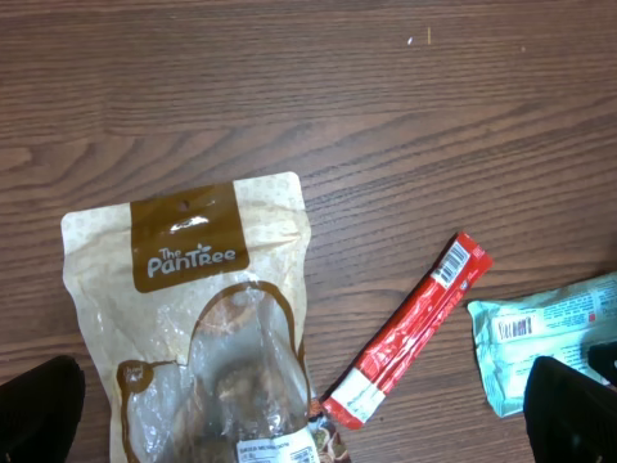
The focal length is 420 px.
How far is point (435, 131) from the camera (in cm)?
31.4
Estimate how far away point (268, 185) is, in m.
0.287
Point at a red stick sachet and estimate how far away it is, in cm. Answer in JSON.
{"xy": [387, 358], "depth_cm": 28.6}
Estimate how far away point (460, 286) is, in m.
0.297
